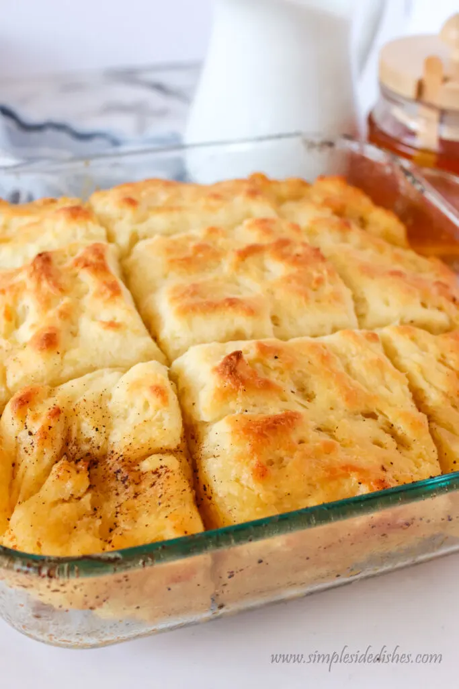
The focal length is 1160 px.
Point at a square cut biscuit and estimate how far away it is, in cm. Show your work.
Pixel: (296, 424)
Opposite edges: (185, 426), (427, 422)
Size in pixels = sqrt((427 - 185)^2 + (426 - 422)^2) = 242 px
Real size ≈ 6.8 cm
Distance from the camera = focal length * real size / size in pixels = 1160 * 6.8 / 242 = 32.6 cm
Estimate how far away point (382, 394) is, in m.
0.341
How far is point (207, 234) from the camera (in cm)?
39.2
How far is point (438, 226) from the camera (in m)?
0.429
